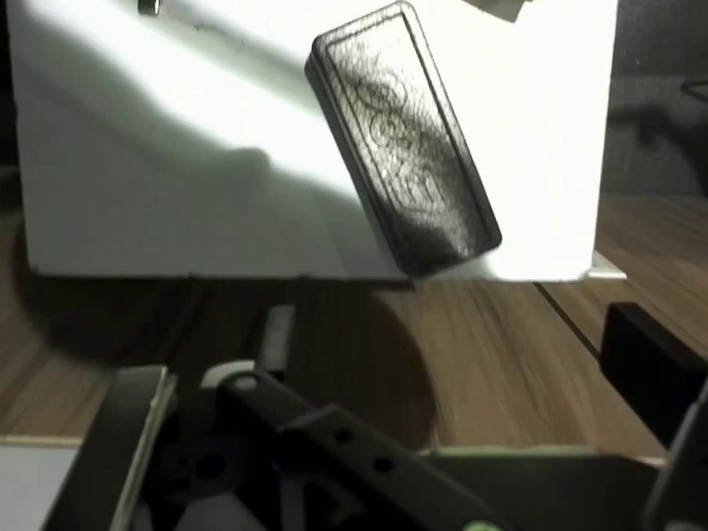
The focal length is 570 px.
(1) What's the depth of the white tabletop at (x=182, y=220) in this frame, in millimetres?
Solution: The depth is 292 mm.
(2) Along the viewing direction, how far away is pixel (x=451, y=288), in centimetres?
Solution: Maybe 75 cm.
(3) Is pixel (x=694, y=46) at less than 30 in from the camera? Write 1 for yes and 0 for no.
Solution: 1
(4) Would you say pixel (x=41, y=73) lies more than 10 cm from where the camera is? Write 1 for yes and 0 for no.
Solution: 1
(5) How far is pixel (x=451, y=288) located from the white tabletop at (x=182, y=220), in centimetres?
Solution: roughly 51 cm
